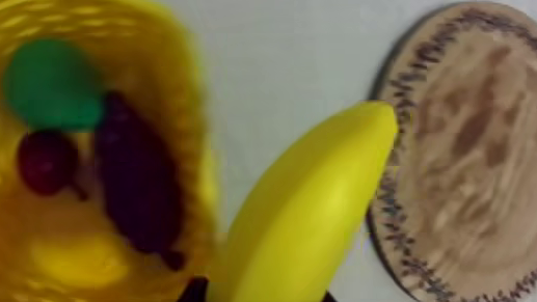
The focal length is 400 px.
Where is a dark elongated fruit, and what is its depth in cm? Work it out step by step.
Pixel: (136, 179)
Edges: (117, 93), (156, 253)
Apparent size = sqrt((156 - 117)^2 + (253 - 93)^2) = 165 px
Actual size: about 11.3 cm
Distance from the camera = focal length * actual size / apparent size = 400 * 11.3 / 165 = 27.4 cm
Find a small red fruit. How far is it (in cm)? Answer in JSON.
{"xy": [45, 160], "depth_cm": 26.5}
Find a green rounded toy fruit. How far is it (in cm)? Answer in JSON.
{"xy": [52, 82], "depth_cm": 24.1}
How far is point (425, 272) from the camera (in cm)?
33.6
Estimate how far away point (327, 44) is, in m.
0.320
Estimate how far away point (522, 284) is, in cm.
35.9
